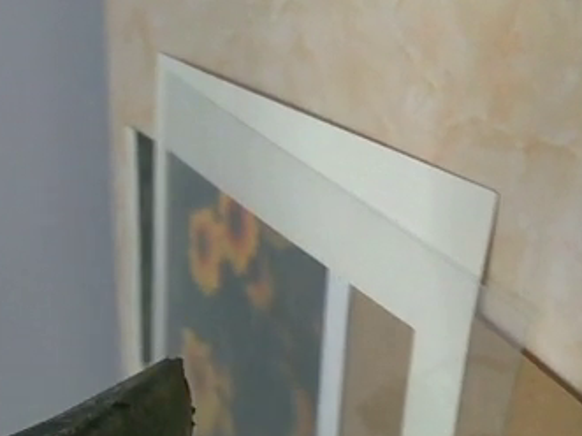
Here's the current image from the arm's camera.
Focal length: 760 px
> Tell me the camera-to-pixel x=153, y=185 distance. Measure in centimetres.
47.5
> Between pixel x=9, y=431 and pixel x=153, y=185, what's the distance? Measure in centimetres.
28.3
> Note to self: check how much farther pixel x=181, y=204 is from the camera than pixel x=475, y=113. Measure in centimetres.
23.1
